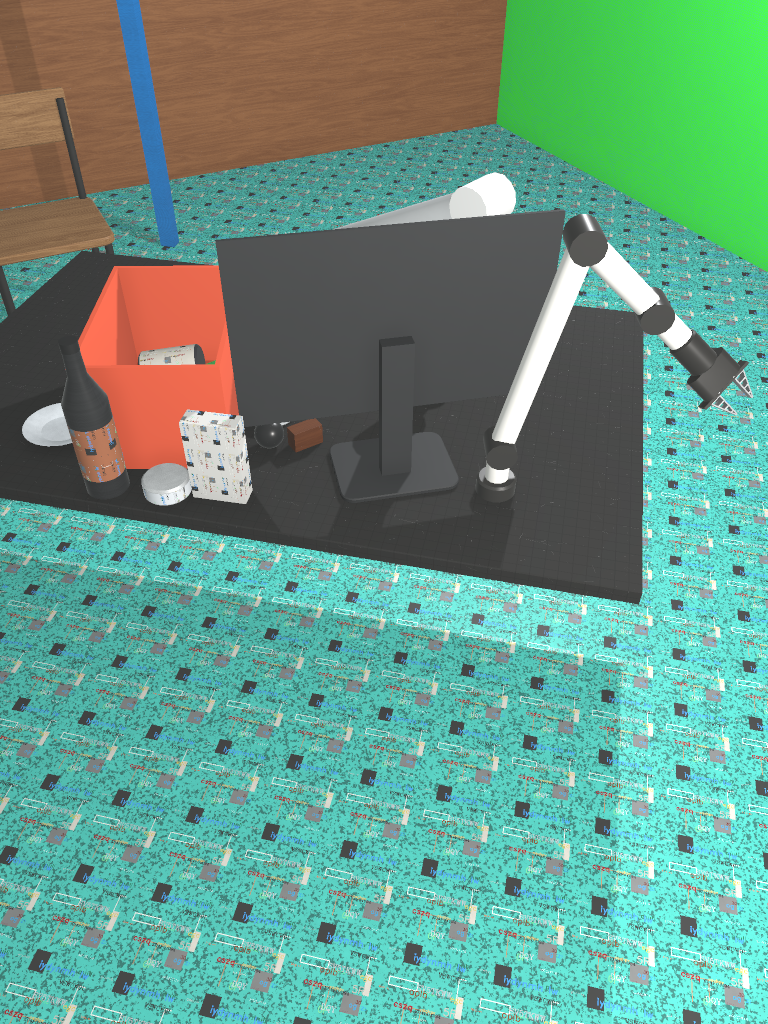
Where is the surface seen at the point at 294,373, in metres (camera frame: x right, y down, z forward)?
(-0.148, -0.229, 1.398)

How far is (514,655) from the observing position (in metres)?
2.203

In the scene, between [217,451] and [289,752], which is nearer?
[217,451]

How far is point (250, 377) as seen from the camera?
1.385 m

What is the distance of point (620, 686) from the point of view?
213.1 cm

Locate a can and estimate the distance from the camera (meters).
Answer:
(166, 484), 1.492 meters

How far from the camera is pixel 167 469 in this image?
1.523 m

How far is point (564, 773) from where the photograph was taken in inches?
76.76

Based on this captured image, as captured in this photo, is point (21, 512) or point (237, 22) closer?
point (21, 512)

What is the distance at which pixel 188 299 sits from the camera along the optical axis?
1.755 m

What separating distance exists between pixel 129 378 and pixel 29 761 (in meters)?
1.038

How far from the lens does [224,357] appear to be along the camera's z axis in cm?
148.6

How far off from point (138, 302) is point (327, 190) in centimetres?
304.1

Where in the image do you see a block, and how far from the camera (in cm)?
[305, 434], 160.3 cm

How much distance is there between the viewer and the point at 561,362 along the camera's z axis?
185.7 cm

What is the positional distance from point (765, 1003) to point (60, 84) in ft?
14.846

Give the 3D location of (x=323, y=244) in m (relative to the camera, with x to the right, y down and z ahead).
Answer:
(-0.090, -0.398, 1.261)

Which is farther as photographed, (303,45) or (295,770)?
(303,45)

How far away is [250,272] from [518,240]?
0.420 m
